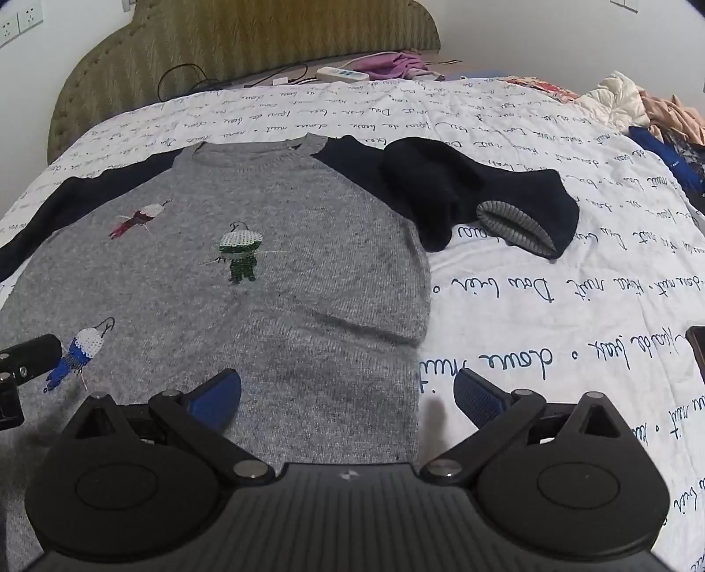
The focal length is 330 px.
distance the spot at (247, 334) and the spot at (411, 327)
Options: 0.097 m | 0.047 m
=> 0.097 m
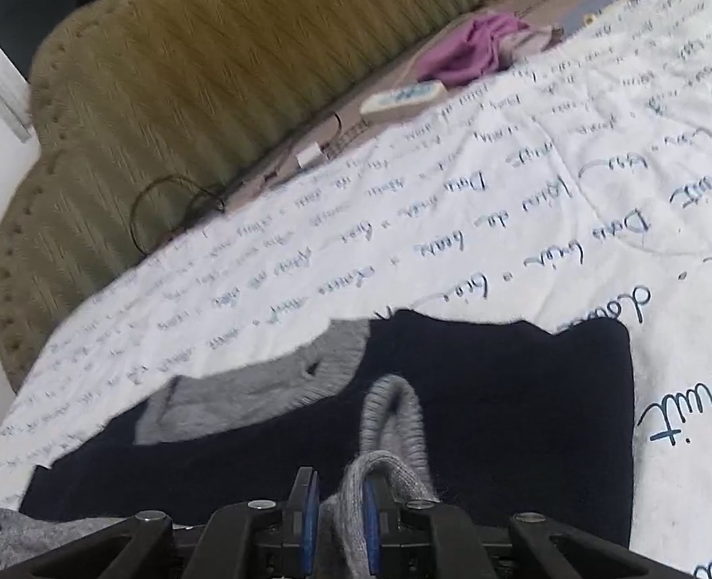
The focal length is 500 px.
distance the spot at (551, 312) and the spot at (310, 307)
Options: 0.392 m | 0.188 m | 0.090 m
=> 0.188 m
